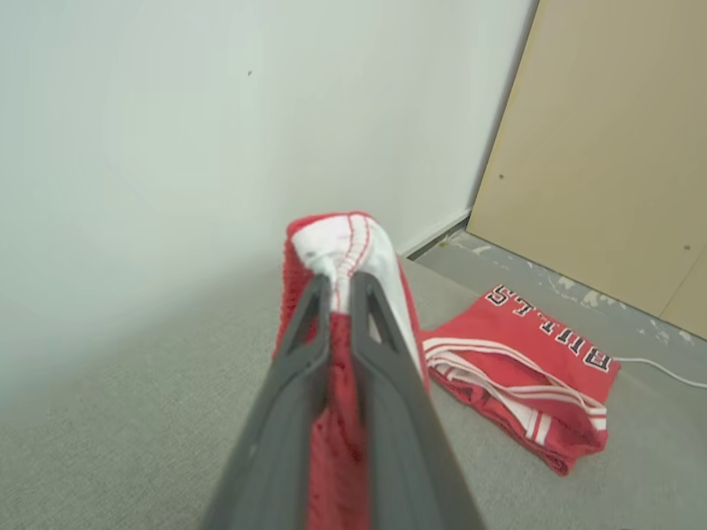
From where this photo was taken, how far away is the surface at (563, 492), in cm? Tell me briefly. Around 38.8cm.
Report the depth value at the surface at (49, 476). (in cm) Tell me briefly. It's roughly 30.2cm from the lens.
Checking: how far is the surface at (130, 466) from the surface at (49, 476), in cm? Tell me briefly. Straight line: 5.7cm.
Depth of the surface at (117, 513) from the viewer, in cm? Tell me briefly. Maybe 28.7cm.
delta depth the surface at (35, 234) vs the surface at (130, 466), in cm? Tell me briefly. Close to 9.5cm.
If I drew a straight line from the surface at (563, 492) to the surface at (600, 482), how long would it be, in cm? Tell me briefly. Roughly 4.3cm.
